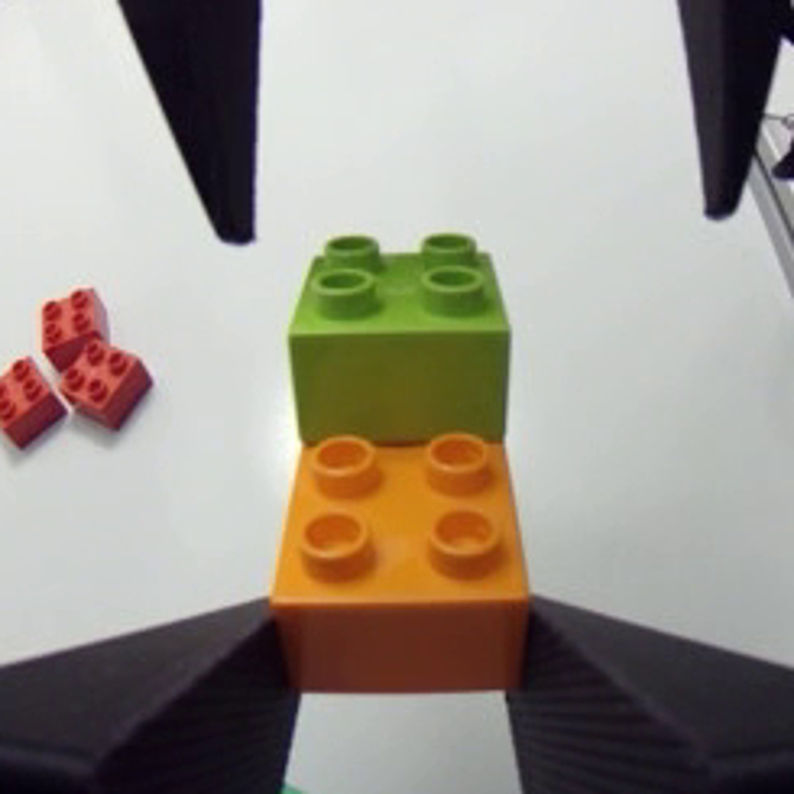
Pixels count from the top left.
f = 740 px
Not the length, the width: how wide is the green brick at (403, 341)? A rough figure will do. 3 centimeters
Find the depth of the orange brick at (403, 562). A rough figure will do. 9 centimeters
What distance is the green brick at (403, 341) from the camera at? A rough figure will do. 10 centimeters
